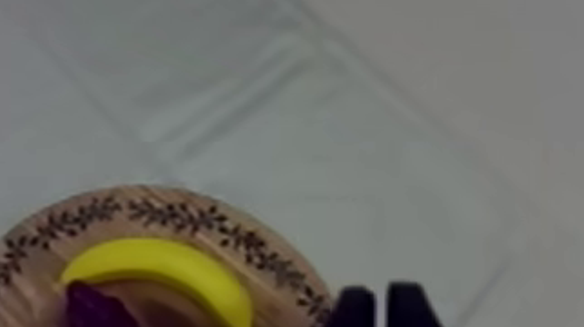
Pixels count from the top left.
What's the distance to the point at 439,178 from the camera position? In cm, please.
Somewhere near 57.7 cm.

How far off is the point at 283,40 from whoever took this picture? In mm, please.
Roughly 622 mm from the viewpoint.

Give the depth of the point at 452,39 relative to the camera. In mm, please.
It's 566 mm away.

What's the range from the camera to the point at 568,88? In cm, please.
Estimated at 51.2 cm.

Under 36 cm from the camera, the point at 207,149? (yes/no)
No

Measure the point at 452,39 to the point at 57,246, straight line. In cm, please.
Looks like 35.3 cm.

